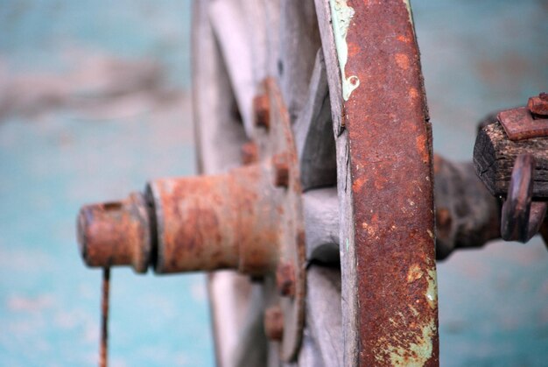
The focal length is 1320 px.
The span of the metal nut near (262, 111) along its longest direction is 0.9 in.
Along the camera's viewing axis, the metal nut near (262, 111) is 38.4 in out.
